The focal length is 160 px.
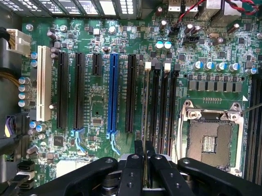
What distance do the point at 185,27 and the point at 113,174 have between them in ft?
0.565

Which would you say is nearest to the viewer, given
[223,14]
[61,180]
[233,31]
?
[61,180]

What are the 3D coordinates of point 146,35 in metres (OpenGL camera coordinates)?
(0.018, 0.076, -0.188)

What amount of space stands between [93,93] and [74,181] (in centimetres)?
12.7

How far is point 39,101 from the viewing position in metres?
0.182

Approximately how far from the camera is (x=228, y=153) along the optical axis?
0.189 meters

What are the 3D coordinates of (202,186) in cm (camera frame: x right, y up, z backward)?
(4.1, -4.9, -9.0)

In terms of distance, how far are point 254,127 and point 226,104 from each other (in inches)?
1.65

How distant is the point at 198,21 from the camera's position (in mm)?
184

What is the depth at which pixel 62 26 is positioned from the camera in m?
0.191

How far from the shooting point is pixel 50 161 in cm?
20.0

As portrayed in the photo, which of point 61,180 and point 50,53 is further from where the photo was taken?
point 50,53

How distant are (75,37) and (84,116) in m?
0.095

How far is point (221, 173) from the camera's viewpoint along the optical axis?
0.282ft

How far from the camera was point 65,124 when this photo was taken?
19.3 centimetres

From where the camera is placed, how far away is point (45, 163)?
0.201 meters

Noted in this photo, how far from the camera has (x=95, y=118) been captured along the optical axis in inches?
7.70

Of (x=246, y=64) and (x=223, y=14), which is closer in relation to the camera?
(x=223, y=14)

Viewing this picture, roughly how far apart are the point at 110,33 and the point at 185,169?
0.536ft

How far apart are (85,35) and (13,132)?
0.130m

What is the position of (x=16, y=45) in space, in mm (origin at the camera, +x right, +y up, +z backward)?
(-123, 59, -170)

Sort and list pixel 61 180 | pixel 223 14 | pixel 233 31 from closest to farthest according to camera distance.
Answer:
pixel 61 180 < pixel 223 14 < pixel 233 31

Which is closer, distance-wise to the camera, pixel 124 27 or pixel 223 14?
pixel 223 14
